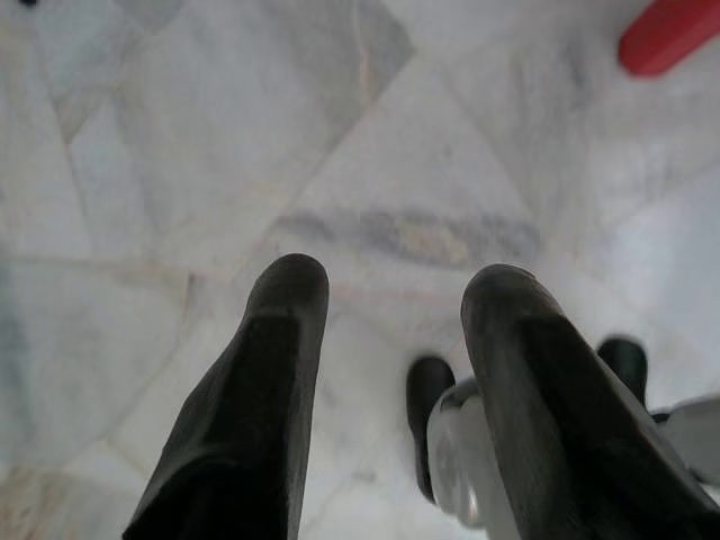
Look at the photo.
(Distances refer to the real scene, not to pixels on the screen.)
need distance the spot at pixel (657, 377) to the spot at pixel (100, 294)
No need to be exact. 810 mm
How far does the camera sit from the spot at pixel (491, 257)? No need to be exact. 644 mm
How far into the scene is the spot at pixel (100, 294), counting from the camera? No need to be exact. 684 mm
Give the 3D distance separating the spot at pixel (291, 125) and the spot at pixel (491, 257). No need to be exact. 345 mm
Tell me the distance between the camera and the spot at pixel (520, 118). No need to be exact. 652 mm
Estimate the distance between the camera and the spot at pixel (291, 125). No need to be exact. 671 mm
